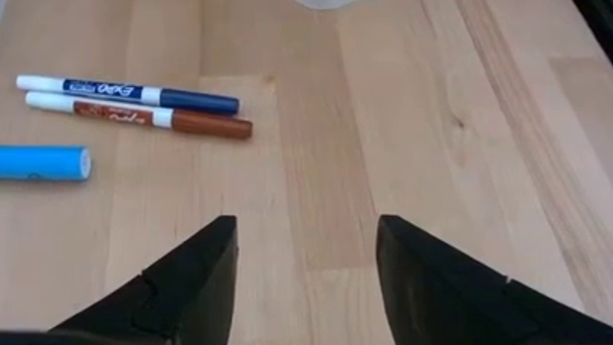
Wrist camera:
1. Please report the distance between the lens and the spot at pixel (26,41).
30.9cm
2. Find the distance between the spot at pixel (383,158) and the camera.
29.2cm
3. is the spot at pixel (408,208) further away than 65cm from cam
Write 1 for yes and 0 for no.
0
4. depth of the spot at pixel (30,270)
23.3cm
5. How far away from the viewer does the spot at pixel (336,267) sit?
25.5cm
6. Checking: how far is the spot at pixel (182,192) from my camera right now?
26.6cm
